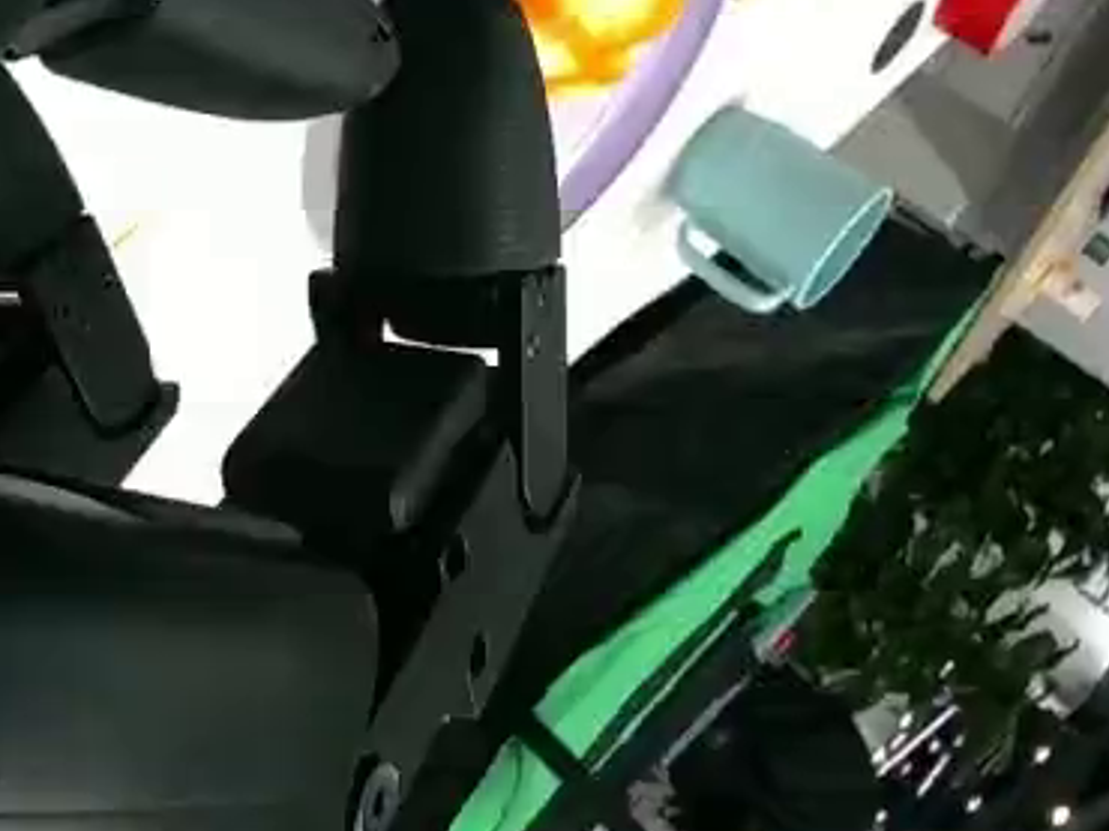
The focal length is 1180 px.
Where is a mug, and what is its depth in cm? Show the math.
Location: (756, 187)
Edges: (677, 165), (846, 269)
Apparent size = √((846 - 677)² + (269 - 165)²) = 198 px
True size ≈ 10.9 cm
Depth = focal length × true size / apparent size = 1180 × 10.9 / 198 = 65.0 cm
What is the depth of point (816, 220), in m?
0.607
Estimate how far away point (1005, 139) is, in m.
2.096
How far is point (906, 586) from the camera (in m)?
3.957
